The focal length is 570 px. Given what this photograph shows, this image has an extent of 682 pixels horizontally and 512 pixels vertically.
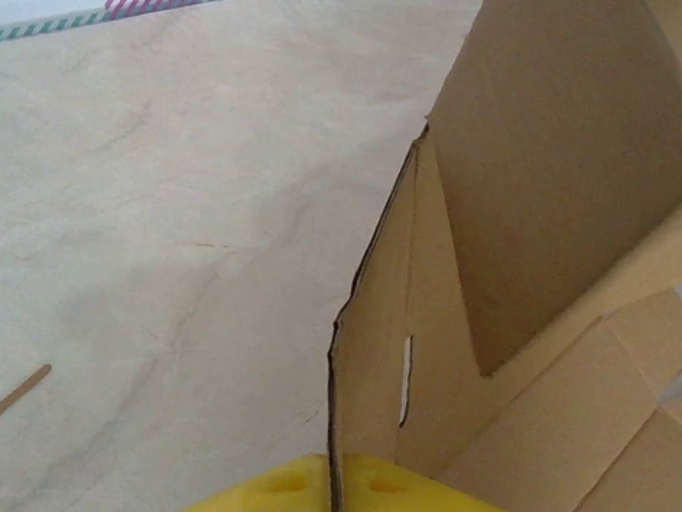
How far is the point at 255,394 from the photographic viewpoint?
0.255 m

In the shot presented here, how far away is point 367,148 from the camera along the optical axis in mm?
383

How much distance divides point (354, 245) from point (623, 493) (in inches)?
6.94

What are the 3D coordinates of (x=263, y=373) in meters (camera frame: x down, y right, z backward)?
(0.055, -0.036, -0.262)

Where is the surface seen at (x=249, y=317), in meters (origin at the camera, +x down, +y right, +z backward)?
(0.031, -0.046, -0.282)

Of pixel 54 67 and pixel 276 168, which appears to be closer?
pixel 276 168

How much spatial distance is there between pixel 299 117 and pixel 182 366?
20.6 cm

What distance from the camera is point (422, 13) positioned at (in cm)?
52.5

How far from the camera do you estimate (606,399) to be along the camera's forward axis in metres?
0.251

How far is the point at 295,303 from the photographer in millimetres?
291

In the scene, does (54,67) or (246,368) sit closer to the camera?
(246,368)

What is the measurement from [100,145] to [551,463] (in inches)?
12.15

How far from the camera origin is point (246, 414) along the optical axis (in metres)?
0.248

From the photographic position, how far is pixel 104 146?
13.96 inches

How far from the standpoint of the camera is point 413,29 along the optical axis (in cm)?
50.3

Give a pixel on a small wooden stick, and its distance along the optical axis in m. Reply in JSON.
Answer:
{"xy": [12, 398], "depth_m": 0.239}

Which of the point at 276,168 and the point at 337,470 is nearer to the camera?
the point at 337,470

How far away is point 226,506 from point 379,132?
348 millimetres
